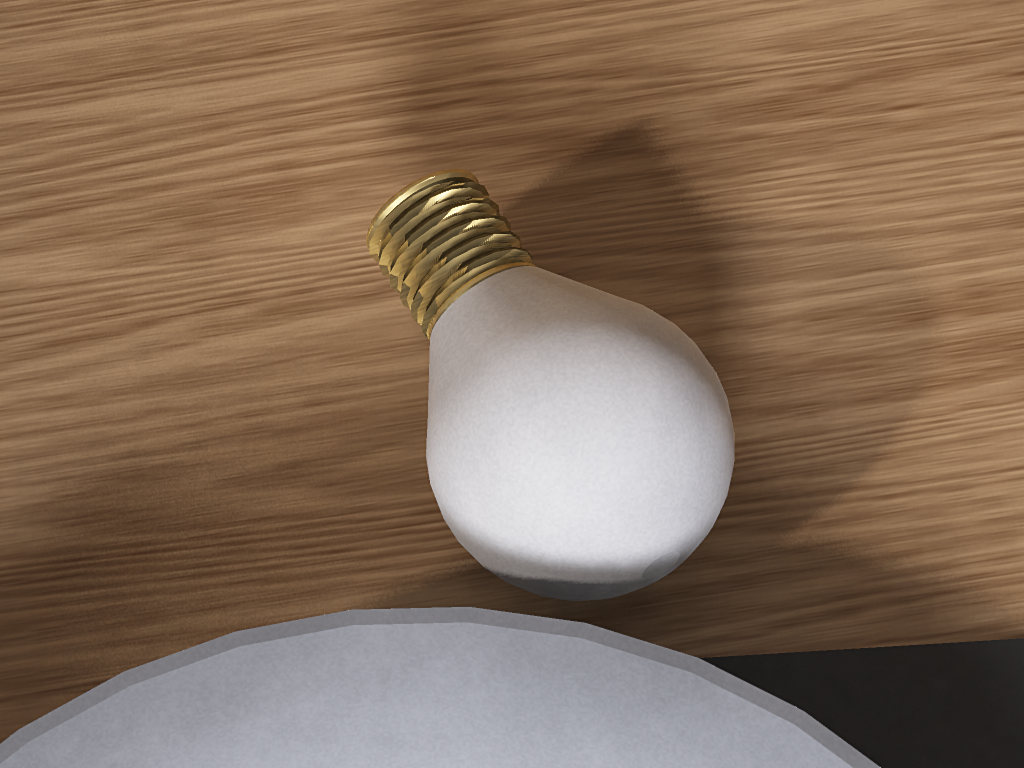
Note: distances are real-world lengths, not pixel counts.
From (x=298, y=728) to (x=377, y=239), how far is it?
0.327ft

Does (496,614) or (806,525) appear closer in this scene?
(496,614)

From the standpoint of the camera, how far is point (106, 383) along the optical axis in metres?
0.749

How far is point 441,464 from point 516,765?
0.185 feet

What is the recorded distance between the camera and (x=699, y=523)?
0.693 m

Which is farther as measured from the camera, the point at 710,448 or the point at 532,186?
the point at 532,186

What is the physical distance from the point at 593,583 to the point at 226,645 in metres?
0.069

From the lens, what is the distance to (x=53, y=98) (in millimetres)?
778

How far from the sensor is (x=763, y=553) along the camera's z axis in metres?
0.725

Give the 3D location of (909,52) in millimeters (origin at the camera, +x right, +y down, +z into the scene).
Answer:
(81, -68, 773)

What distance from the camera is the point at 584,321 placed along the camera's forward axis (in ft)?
2.258

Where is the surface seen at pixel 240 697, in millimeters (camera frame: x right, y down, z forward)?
(-48, 56, 676)

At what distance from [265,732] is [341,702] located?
0.015m

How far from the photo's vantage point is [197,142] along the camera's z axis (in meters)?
0.772

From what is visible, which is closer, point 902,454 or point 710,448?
point 710,448

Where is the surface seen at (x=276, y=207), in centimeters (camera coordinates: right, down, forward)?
(-4.8, -3.6, 76.4)

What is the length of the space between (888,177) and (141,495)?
162 mm

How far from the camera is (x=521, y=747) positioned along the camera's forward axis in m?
0.684

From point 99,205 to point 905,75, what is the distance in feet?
0.544

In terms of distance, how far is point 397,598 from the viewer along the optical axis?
725 mm

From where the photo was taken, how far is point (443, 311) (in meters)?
0.710
